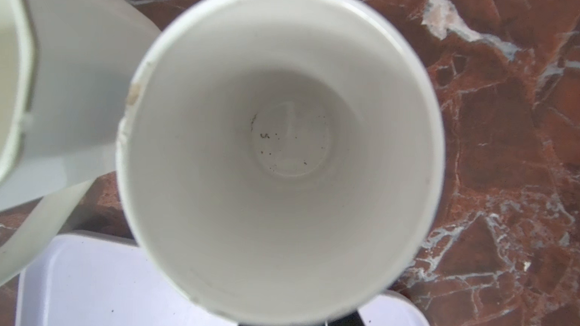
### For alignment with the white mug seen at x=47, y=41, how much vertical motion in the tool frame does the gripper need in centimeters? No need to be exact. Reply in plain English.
The gripper's vertical error to the white mug seen at x=47, y=41, expressed in its own frame, is 8 cm up.

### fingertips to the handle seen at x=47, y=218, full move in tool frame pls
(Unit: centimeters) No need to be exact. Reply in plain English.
The fingertips will meet the handle seen at x=47, y=218 after a gripper-frame move of 11 cm to the left, 1 cm up and 3 cm forward.

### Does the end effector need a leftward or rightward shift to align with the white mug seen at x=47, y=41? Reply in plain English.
Relative to my fingers, the white mug seen at x=47, y=41 is on my left.

